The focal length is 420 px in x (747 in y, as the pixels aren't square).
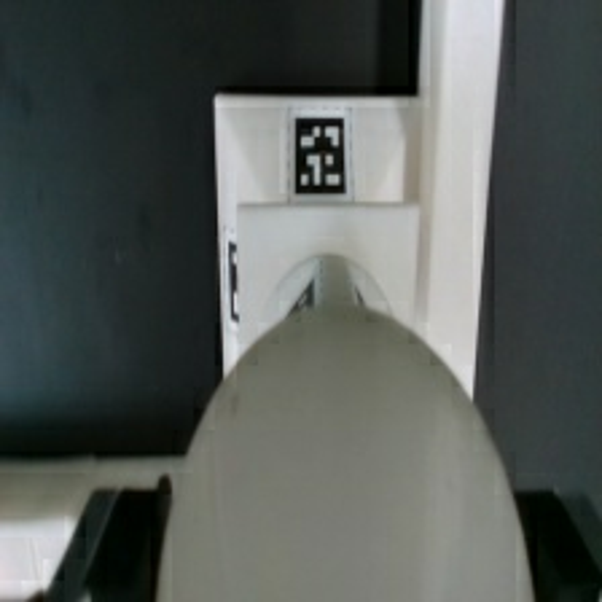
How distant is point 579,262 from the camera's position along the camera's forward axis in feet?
0.65

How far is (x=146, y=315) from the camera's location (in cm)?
19.7

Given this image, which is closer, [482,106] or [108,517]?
[108,517]

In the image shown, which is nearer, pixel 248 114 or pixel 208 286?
pixel 248 114

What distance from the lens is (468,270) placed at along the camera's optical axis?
0.543 ft

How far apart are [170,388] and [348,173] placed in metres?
0.10

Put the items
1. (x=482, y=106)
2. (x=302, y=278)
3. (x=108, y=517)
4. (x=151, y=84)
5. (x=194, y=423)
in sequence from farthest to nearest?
(x=194, y=423)
(x=151, y=84)
(x=482, y=106)
(x=302, y=278)
(x=108, y=517)

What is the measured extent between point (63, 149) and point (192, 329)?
6.9 cm

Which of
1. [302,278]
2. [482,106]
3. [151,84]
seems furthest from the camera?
[151,84]

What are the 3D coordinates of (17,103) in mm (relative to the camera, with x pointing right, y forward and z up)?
(-122, 180, 46)

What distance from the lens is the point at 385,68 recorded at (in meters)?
0.18

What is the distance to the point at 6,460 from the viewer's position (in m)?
0.20

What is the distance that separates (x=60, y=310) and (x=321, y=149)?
0.414 ft

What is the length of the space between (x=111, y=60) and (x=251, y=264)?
93mm

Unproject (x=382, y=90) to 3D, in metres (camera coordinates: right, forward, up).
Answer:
(0.034, 0.184, 0.050)

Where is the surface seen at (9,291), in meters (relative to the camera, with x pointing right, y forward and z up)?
(-0.134, 0.192, 0.001)

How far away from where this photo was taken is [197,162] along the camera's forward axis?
0.610 feet

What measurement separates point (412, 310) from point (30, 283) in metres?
0.17

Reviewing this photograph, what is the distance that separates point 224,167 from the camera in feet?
0.58

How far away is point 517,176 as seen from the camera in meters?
0.19

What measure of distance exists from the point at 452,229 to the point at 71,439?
182 mm

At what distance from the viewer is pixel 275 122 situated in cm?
17.3

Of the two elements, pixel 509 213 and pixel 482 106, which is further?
pixel 509 213
